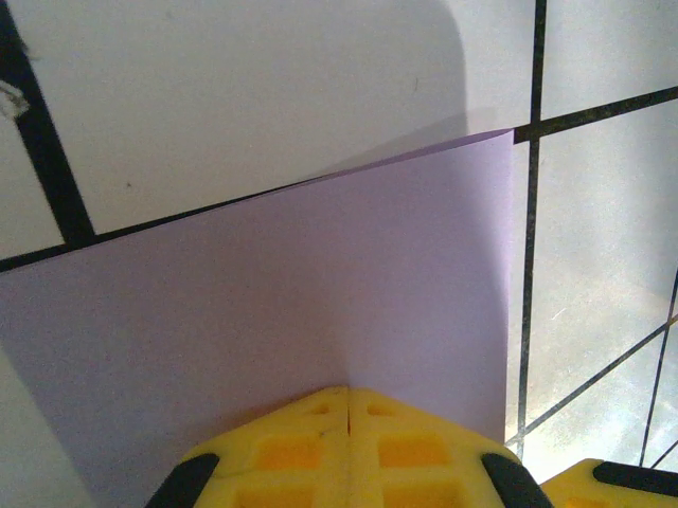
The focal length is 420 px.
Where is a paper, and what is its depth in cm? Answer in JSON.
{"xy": [156, 338], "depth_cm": 6.8}
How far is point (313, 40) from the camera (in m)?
0.068
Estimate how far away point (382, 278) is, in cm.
9.0
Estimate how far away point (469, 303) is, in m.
0.108
